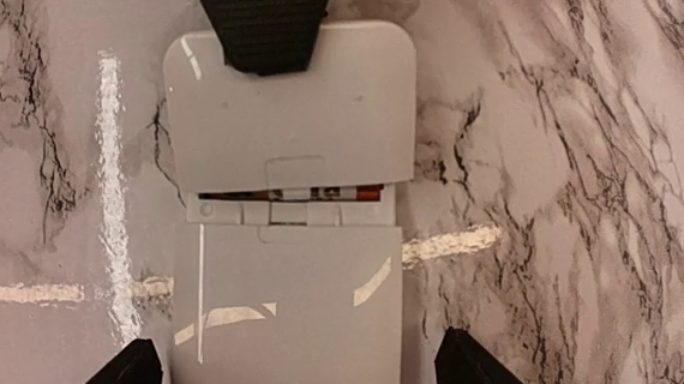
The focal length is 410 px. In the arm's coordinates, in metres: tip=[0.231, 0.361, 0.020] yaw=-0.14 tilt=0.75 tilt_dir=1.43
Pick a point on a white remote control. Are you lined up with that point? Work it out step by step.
White remote control: at (288, 323)
Where the gripper would land if it went straight down: (299, 359)
Gap right in the picture ≈ -0.003 m
Gap up in the picture ≈ 0.011 m
Picture right, in the arm's axes = (cos(yaw), sin(yaw)) = (cos(-0.14), sin(-0.14)) = (0.990, -0.140)
Picture up, in the arm's axes = (-sin(yaw), cos(yaw)) = (0.140, 0.990)
Move = gap right × picture right + gap up × picture up = -0.003 × (0.990, -0.140) + 0.011 × (0.140, 0.990) = (-0.001, 0.011) m
Target = tip + move = (0.231, 0.361) + (-0.001, 0.011) = (0.230, 0.372) m
Length of the move = √((-0.001)² + 0.011²) = 0.011 m
Lined up (within 0.02 m)? 0.011 < 0.02, so yes
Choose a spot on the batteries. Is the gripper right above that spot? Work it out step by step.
Batteries: at (312, 192)
Where the gripper would land if it went straight down: (299, 359)
Gap right in the picture ≈ 0.003 m
Gap up in the picture ≈ 0.041 m
Picture right, in the arm's axes = (cos(yaw), sin(yaw)) = (cos(-0.14), sin(-0.14)) = (0.990, -0.140)
Picture up, in the arm's axes = (-sin(yaw), cos(yaw)) = (0.140, 0.990)
Move = gap right × picture right + gap up × picture up = 0.003 × (0.990, -0.140) + 0.041 × (0.140, 0.990) = (0.009, 0.040) m
Target = tip + move = (0.231, 0.361) + (0.009, 0.040) = (0.240, 0.401) m
Length of the move = √(0.009² + 0.040²) = 0.041 m
Lined up (within 0.02 m)? 0.041 ≥ 0.02, so no
